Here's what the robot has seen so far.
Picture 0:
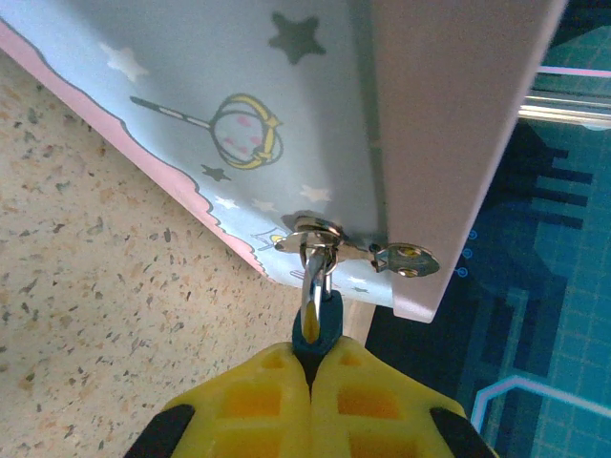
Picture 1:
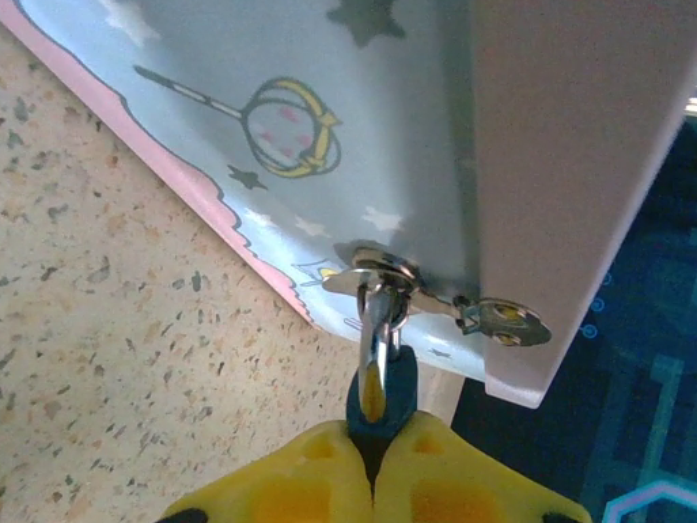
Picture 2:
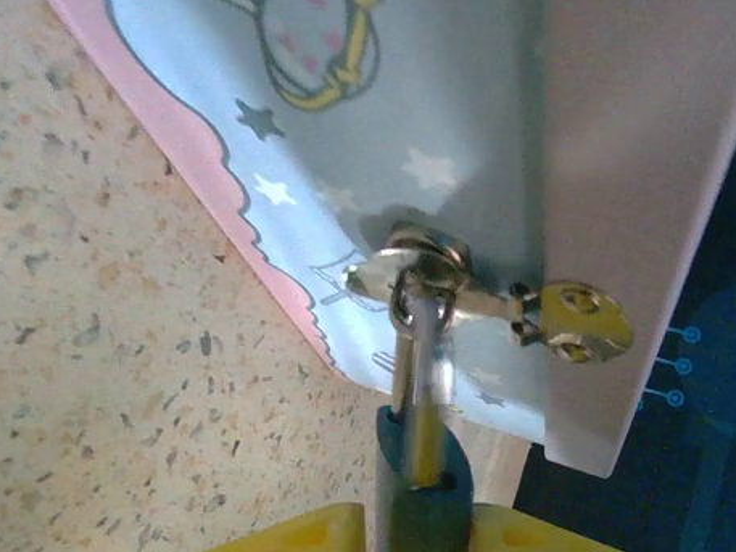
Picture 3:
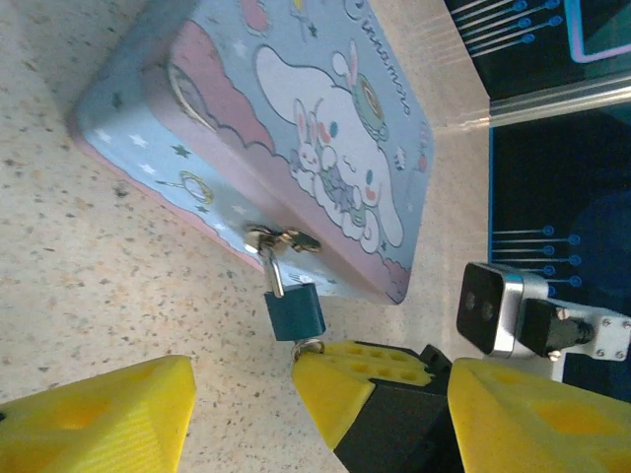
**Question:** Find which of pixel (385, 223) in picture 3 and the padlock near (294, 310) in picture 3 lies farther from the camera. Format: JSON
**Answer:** {"estimate": "pixel (385, 223) in picture 3"}

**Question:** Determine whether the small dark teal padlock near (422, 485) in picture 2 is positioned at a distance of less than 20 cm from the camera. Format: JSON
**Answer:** {"estimate": true}

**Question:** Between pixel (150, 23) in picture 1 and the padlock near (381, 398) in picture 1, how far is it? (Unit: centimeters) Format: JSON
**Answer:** {"estimate_cm": 6.3}

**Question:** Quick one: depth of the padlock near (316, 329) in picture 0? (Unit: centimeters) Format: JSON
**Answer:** {"estimate_cm": 8.3}

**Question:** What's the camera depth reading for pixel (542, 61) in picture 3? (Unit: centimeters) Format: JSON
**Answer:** {"estimate_cm": 66.1}

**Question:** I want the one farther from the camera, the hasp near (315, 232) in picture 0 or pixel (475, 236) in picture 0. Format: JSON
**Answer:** {"estimate": "pixel (475, 236) in picture 0"}

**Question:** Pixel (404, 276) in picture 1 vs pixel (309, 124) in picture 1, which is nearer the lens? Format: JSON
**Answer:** {"estimate": "pixel (309, 124) in picture 1"}

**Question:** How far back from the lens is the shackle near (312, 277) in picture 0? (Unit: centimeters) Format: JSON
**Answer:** {"estimate_cm": 8.4}

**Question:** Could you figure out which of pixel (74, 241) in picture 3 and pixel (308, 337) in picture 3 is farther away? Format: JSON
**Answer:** {"estimate": "pixel (308, 337) in picture 3"}

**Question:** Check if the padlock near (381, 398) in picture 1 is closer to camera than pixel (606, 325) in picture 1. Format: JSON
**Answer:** {"estimate": true}

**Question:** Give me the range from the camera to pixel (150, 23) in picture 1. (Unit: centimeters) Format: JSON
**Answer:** {"estimate_cm": 6.1}

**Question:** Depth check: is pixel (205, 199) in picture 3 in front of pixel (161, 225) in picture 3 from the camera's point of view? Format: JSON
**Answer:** {"estimate": true}

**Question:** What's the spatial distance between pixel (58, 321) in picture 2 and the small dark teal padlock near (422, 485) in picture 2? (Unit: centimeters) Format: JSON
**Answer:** {"estimate_cm": 5.4}

